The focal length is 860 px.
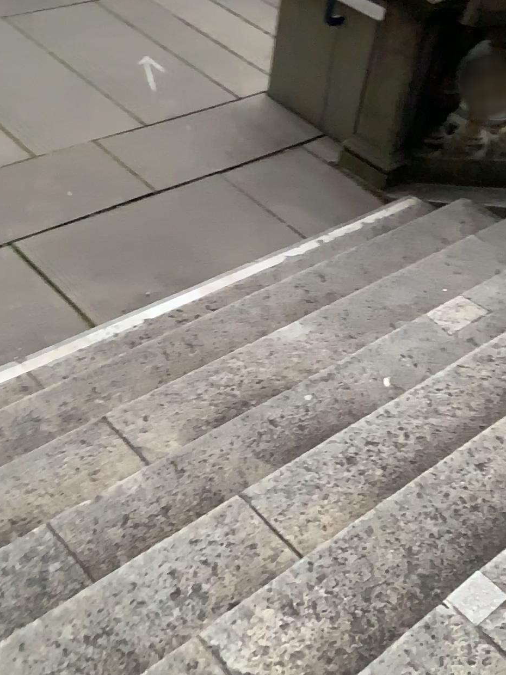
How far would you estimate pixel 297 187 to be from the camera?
490 cm

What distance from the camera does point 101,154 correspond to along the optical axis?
191 inches

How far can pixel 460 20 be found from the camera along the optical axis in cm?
435

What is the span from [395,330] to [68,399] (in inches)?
49.2

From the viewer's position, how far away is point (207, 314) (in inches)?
144

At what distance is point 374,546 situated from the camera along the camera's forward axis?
2.08 m

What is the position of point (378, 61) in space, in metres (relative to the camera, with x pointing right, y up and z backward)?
(0.68, 1.50, -4.66)

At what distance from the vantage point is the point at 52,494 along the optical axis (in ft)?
8.44

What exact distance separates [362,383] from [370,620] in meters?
1.15

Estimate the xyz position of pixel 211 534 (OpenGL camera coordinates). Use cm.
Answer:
(-11, -50, -221)

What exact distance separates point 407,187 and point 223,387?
2.26 m

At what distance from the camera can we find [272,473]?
2471mm

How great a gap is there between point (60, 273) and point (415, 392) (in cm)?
199

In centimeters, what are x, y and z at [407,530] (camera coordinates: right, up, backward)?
(38, -47, -212)

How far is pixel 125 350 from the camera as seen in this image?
3.44 m

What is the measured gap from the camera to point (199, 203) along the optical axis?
4648 mm

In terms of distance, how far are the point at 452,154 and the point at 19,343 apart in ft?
8.46
